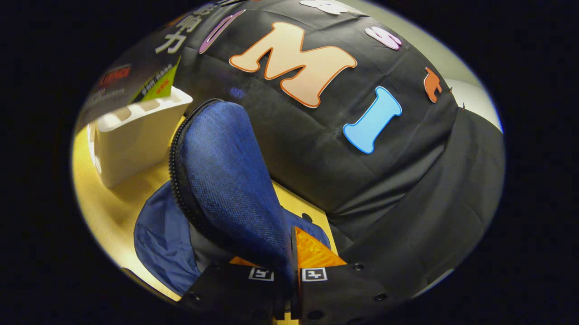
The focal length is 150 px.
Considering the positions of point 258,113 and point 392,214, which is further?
point 392,214

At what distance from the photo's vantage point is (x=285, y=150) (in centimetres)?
48.9

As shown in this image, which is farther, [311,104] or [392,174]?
[392,174]

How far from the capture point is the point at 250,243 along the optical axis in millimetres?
71

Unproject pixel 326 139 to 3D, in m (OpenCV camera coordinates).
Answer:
(0.121, -0.101, 0.462)

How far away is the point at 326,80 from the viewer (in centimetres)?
37.5

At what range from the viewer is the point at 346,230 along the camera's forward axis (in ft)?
2.059

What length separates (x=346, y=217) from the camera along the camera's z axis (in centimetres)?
60.8

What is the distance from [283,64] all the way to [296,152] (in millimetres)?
347

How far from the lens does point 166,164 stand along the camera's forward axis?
241 millimetres

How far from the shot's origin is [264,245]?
0.076m

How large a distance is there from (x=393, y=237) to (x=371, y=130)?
59.5 centimetres

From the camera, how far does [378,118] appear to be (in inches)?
16.51

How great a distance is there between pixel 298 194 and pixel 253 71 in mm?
540

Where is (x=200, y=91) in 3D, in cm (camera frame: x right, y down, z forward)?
(-33.8, -32.1, 39.5)

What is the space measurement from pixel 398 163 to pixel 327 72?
0.491 metres

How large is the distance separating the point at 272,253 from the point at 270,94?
0.465m

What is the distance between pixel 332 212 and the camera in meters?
0.595

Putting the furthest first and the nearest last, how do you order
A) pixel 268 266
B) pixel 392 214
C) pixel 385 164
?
1. pixel 392 214
2. pixel 385 164
3. pixel 268 266

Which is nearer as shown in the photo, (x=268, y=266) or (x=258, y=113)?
(x=268, y=266)

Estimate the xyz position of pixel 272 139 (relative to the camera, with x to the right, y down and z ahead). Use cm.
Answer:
(-6.1, -10.1, 47.4)

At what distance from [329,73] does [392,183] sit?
56.7cm

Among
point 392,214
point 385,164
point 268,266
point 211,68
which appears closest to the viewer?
point 268,266
